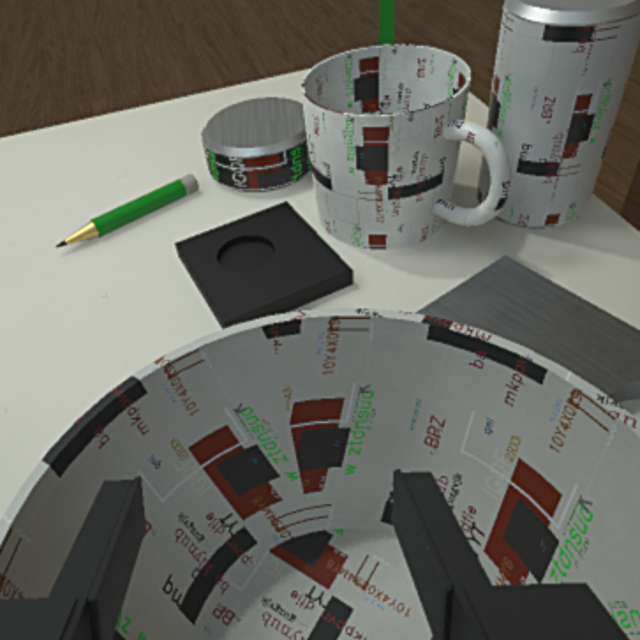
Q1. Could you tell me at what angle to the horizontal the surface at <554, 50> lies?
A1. Roughly 90°

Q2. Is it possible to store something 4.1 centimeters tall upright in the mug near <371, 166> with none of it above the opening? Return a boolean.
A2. True

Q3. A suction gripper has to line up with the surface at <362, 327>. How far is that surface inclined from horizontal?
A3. Roughly 79°

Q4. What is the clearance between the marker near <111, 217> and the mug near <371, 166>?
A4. Roughly 9.1 centimeters

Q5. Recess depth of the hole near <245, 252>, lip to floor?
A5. Roughly 0.5 centimeters

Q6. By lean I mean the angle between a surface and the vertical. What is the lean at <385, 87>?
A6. Roughly 2°

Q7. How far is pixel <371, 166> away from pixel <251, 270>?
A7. Roughly 9.1 centimeters

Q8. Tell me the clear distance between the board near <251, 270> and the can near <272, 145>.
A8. Roughly 2.9 centimeters

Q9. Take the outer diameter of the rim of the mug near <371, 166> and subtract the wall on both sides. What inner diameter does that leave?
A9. Roughly 8.9 centimeters

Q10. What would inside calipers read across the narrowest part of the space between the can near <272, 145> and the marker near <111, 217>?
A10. Roughly 1.3 centimeters

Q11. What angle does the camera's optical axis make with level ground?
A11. Roughly 45°

